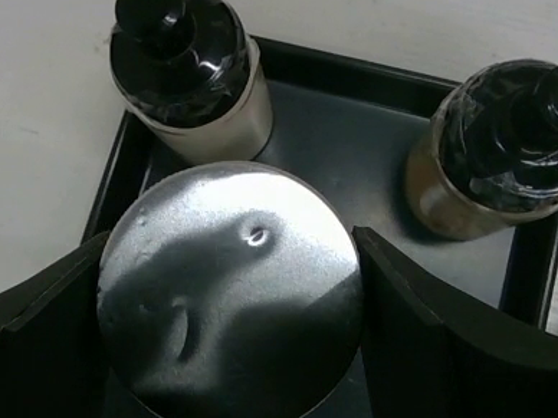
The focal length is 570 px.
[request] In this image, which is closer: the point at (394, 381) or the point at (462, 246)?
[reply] the point at (394, 381)
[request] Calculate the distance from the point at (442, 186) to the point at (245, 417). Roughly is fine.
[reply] 15 centimetres
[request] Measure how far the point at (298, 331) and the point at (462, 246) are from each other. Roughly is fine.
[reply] 22 centimetres
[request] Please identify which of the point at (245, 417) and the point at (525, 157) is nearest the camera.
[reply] the point at (245, 417)
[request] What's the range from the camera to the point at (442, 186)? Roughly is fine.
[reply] 24 centimetres
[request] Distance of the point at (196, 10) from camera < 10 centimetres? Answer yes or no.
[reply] no
